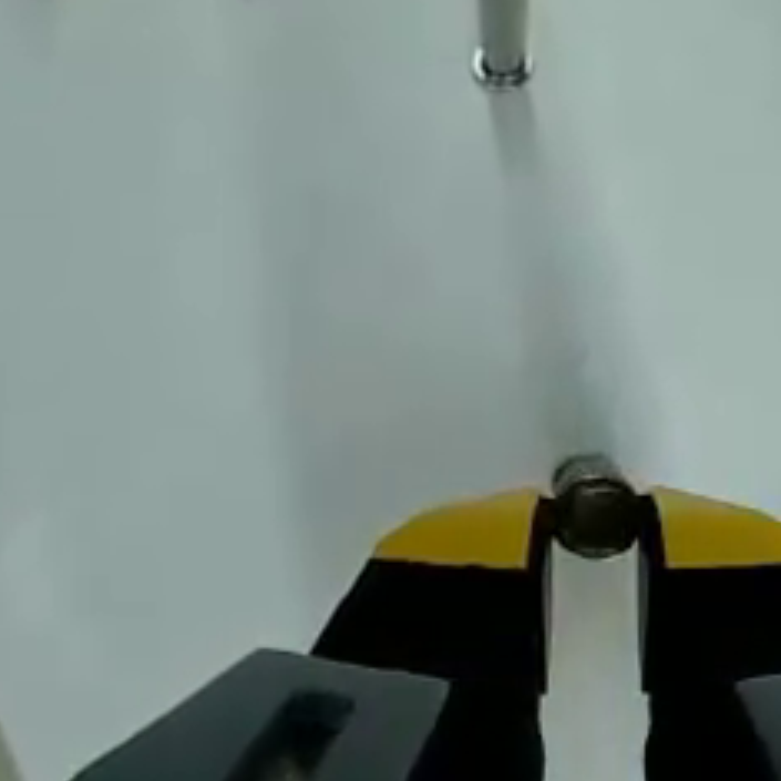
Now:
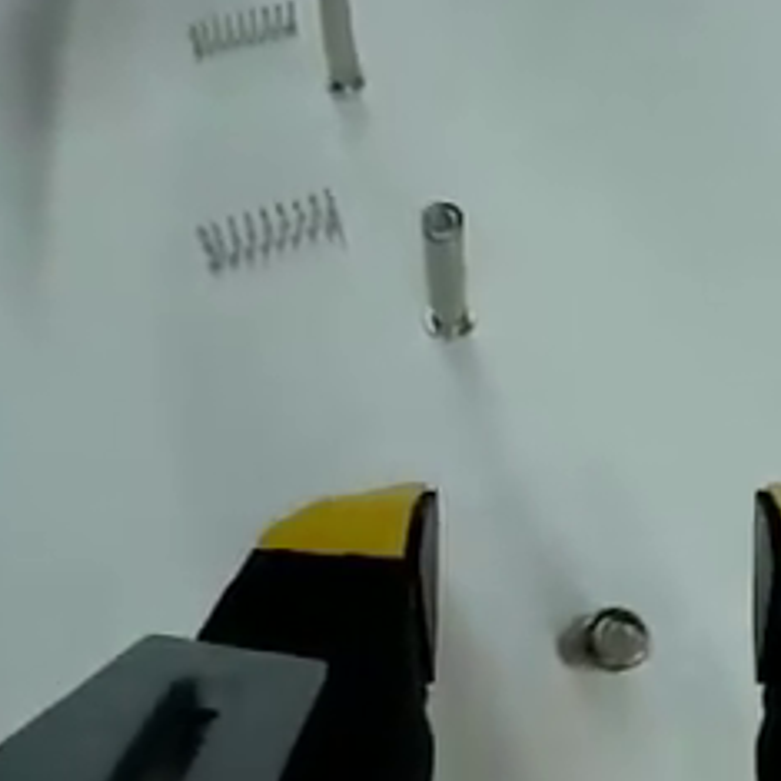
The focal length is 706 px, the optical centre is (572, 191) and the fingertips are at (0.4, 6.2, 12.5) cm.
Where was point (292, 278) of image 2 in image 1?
out of view
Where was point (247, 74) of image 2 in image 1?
out of view
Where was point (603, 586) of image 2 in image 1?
[621, 422]
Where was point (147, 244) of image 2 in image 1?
out of view
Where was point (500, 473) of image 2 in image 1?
[535, 260]
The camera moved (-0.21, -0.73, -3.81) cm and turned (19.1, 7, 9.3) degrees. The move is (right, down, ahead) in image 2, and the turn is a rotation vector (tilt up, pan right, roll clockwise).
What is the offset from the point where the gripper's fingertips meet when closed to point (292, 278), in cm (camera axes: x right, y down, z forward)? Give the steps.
Match in image 1: out of view, so can't triangulate
Estimated depth ≈ 23.3 cm
Right of the camera ≈ -9.8 cm
Down from the camera ≈ 3.0 cm
From the fingertips = (right, down, depth) − fingertips = (-9.8, 3.0, 23.3) − (0.4, 6.2, 12.5) = (-10.2, -3.2, 10.8) cm
Between the fingers? no
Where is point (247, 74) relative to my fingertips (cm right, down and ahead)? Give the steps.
Match in image 1: out of view, so can't triangulate
Estimated depth ≈ 29.1 cm
Right of the camera ≈ -14.6 cm
Down from the camera ≈ -5.3 cm
From the fingertips = (right, down, depth) − fingertips = (-14.6, -5.3, 29.1) − (0.4, 6.2, 12.5) = (-15.0, -11.5, 16.6) cm
Between the fingers? no
